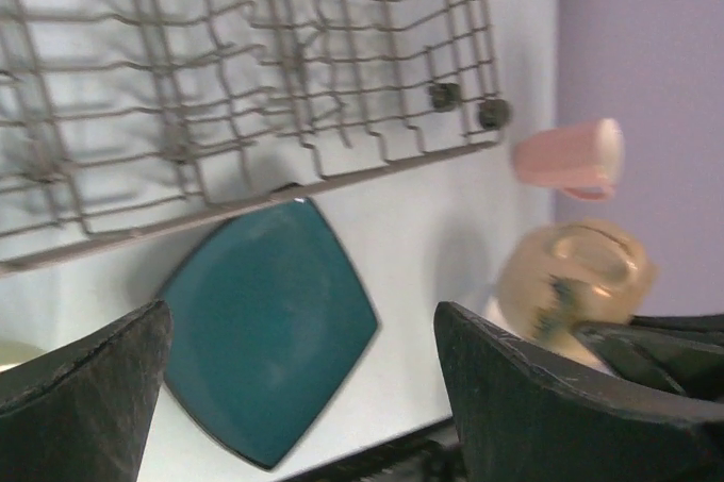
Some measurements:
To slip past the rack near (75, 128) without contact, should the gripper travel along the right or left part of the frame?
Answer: right
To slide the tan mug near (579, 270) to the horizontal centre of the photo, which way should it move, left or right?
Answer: left
